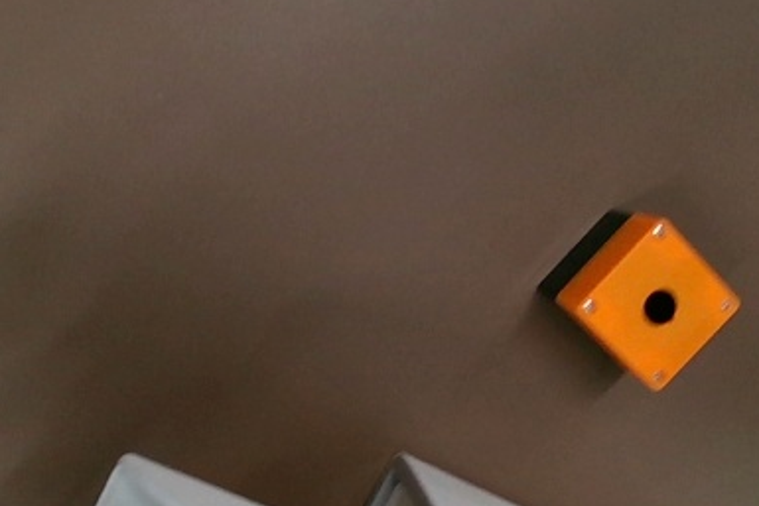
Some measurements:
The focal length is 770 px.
If you stood in front of the camera looking at it, would the orange box located at (653, 304) be on your left?
A. no
B. yes
B

Within the frame, could more equal-width items be lined up side by side to the left of the orange box located at (653, 304) than to its right?
A. yes
B. no
A

